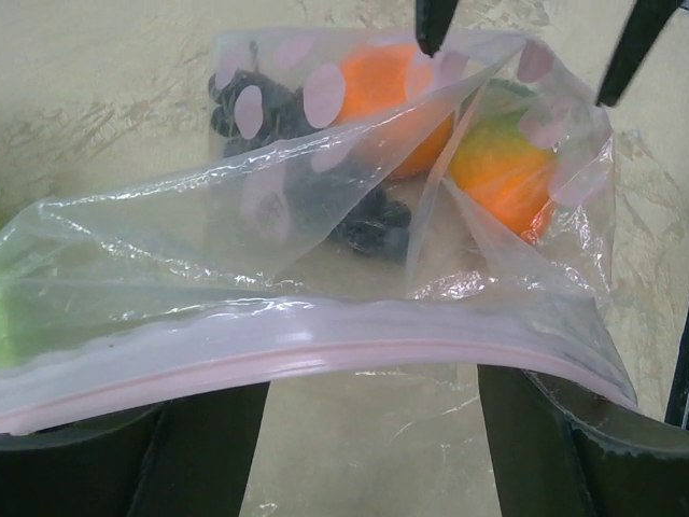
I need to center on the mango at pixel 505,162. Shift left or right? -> Right
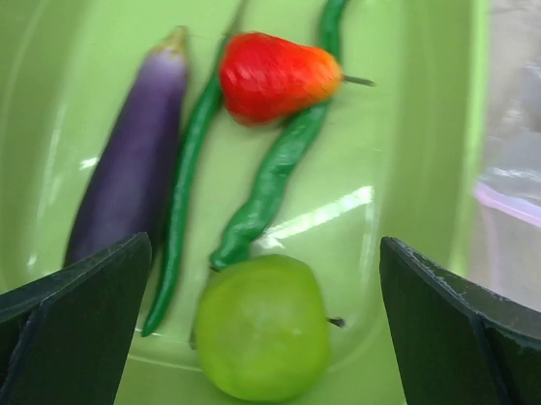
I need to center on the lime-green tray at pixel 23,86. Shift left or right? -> Left
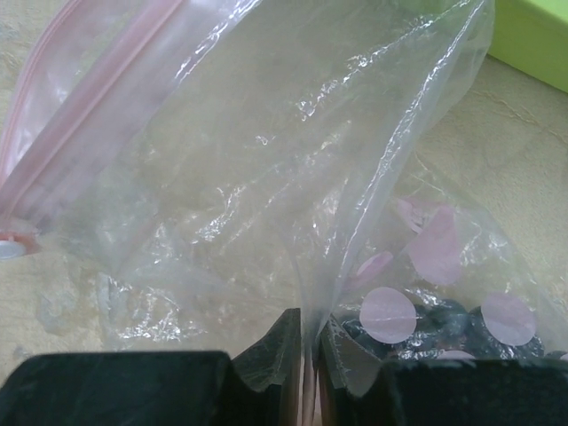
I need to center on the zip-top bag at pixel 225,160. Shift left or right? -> Left
